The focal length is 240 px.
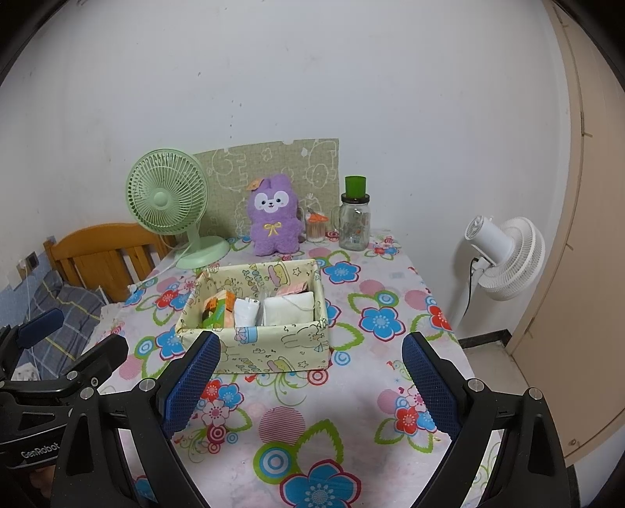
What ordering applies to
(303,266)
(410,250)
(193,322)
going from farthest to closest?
(410,250)
(303,266)
(193,322)

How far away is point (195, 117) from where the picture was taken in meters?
0.54

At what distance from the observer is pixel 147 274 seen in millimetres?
778

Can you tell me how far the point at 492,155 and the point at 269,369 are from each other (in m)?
0.91

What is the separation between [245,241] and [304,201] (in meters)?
0.21

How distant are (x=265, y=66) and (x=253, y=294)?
1.973 ft

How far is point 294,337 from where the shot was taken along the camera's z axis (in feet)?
0.90

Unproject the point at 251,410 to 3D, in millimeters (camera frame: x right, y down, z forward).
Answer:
(-78, 186, 267)

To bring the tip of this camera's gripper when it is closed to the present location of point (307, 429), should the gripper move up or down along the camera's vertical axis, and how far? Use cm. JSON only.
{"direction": "down", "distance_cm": 16.0}

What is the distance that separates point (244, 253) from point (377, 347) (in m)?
0.44

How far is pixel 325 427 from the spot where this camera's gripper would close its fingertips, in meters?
0.20

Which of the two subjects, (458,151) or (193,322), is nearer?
(193,322)

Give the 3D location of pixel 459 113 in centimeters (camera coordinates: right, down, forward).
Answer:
(46.3, -48.0, 52.8)

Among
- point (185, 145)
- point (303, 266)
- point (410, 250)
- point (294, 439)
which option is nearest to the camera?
point (294, 439)

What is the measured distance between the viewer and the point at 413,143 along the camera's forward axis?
594 millimetres

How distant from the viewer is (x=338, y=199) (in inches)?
27.14

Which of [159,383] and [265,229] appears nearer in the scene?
[159,383]

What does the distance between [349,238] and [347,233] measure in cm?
1.2

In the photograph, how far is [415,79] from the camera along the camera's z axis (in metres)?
0.49

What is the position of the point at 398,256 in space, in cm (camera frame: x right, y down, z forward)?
(22.1, -2.7, 57.9)

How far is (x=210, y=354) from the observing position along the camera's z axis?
0.324 feet

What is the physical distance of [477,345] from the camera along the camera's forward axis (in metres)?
1.11

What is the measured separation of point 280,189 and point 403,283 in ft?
1.29

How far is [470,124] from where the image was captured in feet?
1.78

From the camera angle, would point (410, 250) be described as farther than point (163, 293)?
Yes

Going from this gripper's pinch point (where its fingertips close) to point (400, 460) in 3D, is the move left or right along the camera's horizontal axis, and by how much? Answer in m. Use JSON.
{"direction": "right", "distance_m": 0.102}

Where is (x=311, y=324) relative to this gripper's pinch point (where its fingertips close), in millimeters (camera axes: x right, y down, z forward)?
(0, 28, 141)
